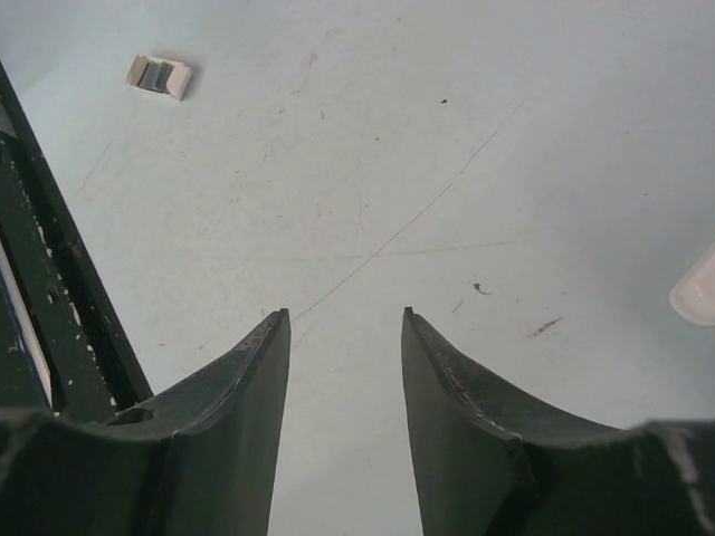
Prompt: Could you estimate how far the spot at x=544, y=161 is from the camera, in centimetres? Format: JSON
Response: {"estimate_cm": 32.5}

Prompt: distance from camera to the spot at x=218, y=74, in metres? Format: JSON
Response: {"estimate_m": 0.432}

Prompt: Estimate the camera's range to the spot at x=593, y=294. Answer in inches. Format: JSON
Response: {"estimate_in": 11.7}

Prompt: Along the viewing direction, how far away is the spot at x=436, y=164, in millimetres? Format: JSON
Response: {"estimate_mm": 349}

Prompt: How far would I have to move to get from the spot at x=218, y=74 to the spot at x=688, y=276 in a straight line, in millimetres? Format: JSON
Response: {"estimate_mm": 394}

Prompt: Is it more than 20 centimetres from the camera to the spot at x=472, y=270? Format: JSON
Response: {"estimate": true}

